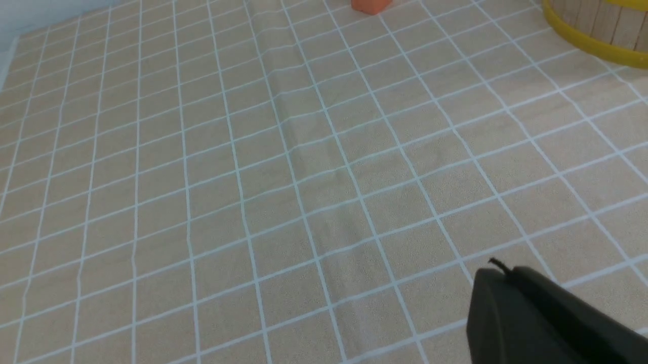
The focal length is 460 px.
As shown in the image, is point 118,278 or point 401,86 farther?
point 401,86

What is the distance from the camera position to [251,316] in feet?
1.06

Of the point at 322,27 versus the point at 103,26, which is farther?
the point at 103,26

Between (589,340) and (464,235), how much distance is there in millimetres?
245

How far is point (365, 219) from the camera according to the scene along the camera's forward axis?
13.87 inches

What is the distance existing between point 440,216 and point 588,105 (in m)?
0.16

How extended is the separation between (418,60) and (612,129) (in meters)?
0.18

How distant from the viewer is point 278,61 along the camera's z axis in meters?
0.50

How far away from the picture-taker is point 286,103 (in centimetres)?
45.7

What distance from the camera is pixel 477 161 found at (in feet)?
1.19

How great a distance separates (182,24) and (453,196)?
0.44 metres

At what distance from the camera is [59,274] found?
0.39m

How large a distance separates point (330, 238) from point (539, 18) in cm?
30.7

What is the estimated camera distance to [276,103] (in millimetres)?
461

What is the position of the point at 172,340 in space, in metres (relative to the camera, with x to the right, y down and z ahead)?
(-0.110, 0.110, 0.327)

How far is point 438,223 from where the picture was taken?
1.101 feet

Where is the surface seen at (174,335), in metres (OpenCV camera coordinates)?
(-0.109, 0.106, 0.329)

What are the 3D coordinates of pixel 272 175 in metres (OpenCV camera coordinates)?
(-0.048, -0.011, 0.403)

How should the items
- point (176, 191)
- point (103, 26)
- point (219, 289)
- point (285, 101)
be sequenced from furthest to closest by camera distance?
point (103, 26)
point (285, 101)
point (176, 191)
point (219, 289)

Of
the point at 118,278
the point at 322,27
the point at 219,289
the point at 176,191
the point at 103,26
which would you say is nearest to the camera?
the point at 219,289

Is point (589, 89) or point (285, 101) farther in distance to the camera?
point (285, 101)

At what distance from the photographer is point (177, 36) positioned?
1.925 ft

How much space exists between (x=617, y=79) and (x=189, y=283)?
15.17 inches
